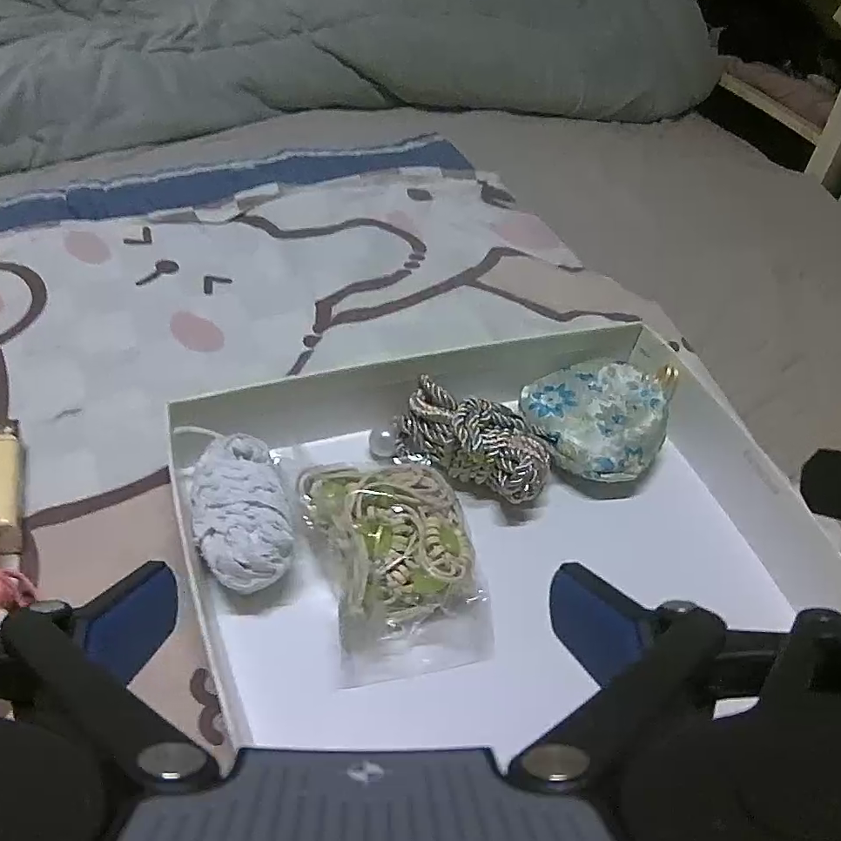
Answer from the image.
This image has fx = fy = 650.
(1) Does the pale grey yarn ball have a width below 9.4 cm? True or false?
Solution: true
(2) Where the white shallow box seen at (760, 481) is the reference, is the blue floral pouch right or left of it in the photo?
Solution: left
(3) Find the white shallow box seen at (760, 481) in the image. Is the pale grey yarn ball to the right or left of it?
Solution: left
